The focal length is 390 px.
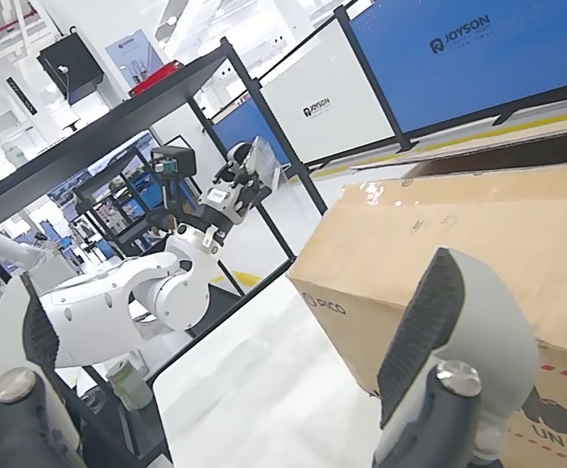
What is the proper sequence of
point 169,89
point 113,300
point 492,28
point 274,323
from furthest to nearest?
point 492,28
point 169,89
point 274,323
point 113,300

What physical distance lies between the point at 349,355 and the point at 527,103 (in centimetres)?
260.7

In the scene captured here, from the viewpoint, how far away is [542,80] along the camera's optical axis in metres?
2.299

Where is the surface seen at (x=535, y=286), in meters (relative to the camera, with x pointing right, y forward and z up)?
(0.125, 0.207, -0.028)

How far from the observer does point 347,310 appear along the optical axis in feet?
1.090

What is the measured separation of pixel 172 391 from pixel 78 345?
0.224 m

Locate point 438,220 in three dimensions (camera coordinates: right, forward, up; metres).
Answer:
(0.107, 0.289, 0.006)

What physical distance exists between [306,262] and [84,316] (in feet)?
0.929

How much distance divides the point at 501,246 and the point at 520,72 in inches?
103.01

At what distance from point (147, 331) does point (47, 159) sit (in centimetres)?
50.4

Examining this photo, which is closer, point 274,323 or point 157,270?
point 157,270

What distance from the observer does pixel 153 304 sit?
0.483m

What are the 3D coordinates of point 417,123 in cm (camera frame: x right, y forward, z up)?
(99.1, 307.1, 80.6)

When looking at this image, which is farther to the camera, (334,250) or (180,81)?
(180,81)

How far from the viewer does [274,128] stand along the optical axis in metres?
1.015

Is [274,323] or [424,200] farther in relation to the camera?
[274,323]

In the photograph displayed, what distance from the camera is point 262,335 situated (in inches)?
25.33

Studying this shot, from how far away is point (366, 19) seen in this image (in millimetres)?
2815

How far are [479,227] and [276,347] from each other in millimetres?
403

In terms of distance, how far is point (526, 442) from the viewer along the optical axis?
25.2 centimetres

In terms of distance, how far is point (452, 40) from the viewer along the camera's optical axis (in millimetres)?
2507

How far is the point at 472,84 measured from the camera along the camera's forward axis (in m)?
2.600

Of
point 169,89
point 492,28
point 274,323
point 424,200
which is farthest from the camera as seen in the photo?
point 492,28
